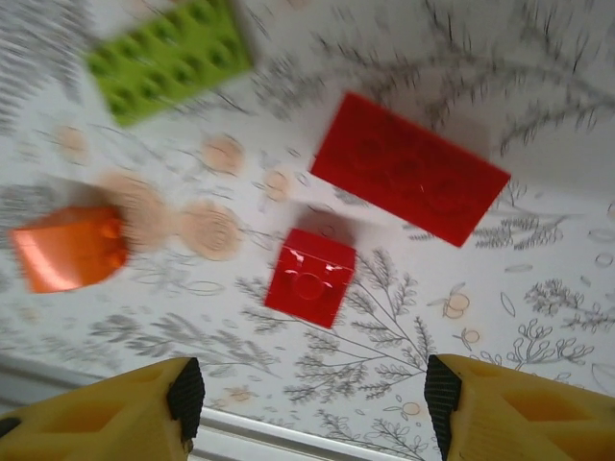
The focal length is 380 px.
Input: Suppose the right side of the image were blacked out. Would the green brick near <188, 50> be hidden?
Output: no
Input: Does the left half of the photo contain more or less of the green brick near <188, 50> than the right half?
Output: more
